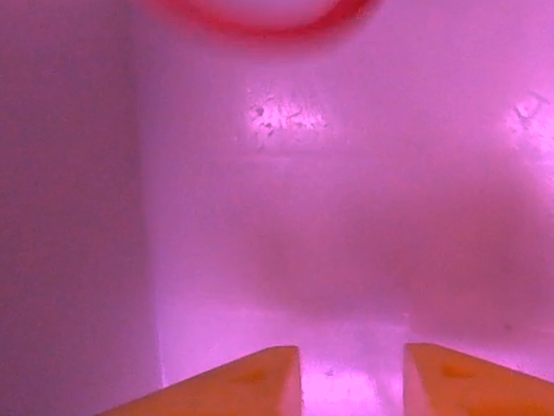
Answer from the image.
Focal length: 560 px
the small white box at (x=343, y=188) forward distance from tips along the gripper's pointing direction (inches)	0.7
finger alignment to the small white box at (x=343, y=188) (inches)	0.1 to the left and 1.0 up
